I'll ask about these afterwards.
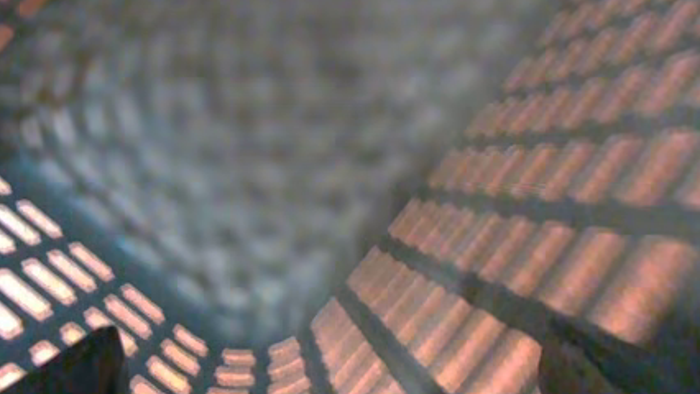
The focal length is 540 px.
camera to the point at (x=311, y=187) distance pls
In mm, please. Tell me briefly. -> Close to 315 mm.
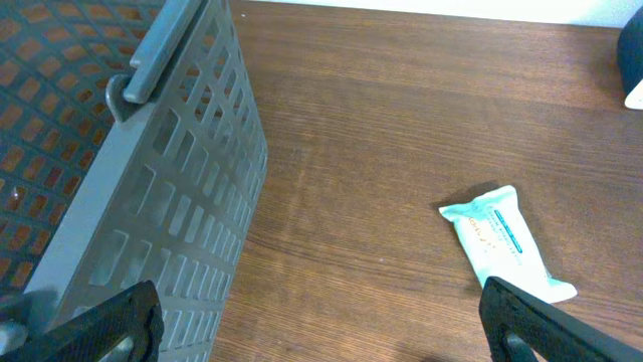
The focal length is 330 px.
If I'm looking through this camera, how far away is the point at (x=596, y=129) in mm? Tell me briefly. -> About 406 mm from the camera.
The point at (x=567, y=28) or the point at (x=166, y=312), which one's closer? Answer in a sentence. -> The point at (x=166, y=312) is in front.
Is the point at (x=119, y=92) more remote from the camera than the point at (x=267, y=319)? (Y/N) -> N.
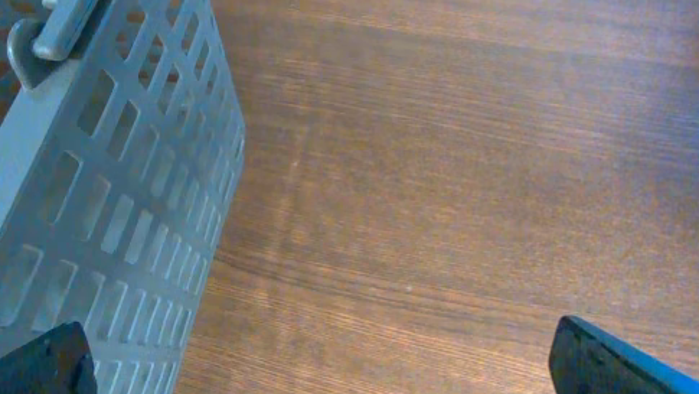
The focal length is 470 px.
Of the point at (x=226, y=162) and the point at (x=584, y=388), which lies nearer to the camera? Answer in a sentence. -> The closer one is the point at (x=584, y=388).
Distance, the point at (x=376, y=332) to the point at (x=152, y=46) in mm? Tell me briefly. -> Roughly 260 mm.
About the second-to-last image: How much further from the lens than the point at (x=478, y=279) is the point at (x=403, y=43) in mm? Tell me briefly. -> by 154 mm
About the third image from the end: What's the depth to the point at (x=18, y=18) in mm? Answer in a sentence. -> I'd say 285 mm.
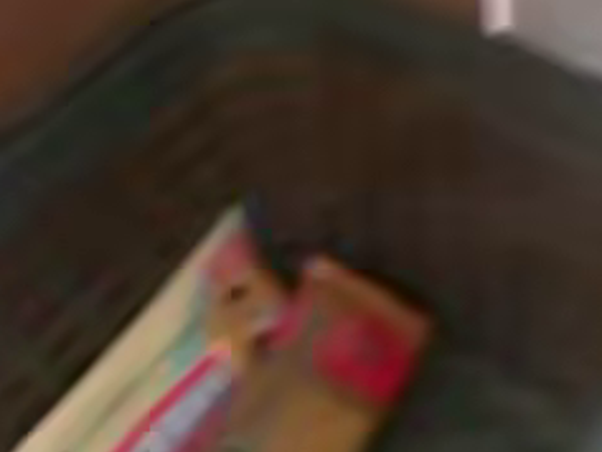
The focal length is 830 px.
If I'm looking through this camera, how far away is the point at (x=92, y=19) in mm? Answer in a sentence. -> The depth is 467 mm.
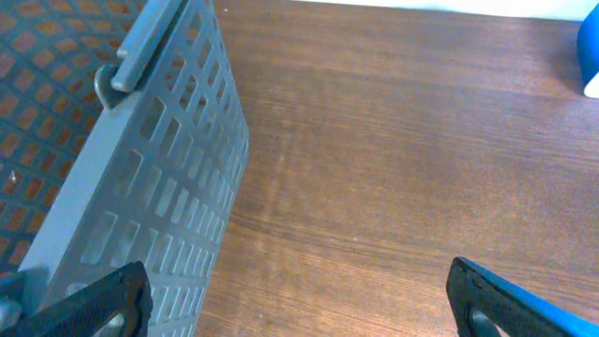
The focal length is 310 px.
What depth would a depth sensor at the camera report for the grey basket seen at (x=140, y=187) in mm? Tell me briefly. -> Close to 184 mm.
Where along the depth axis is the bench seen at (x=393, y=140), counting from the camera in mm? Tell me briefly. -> Close to 420 mm.
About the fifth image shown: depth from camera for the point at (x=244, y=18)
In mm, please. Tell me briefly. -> Roughly 558 mm.
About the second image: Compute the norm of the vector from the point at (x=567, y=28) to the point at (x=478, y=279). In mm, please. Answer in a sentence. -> I'd say 402 mm.
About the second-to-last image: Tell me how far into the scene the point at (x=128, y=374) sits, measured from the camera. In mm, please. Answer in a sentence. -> I'd say 455 mm.
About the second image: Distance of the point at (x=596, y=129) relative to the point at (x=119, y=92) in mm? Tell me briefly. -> Roughly 508 mm.
